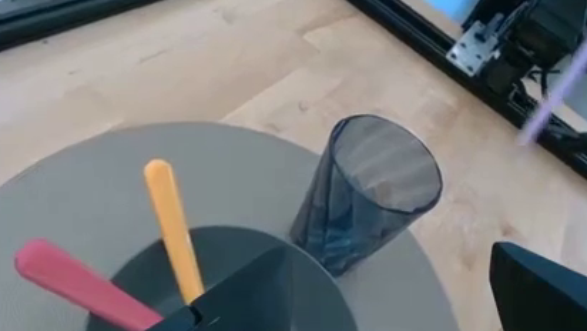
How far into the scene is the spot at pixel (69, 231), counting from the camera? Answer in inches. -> 13.4 in.
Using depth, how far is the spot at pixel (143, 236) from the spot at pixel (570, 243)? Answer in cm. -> 48.2 cm.
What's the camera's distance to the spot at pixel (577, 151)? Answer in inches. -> 24.9 in.
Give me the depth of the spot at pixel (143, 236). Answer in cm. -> 35.5 cm.
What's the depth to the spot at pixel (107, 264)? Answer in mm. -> 333 mm.
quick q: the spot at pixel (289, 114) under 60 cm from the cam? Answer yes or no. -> Yes.
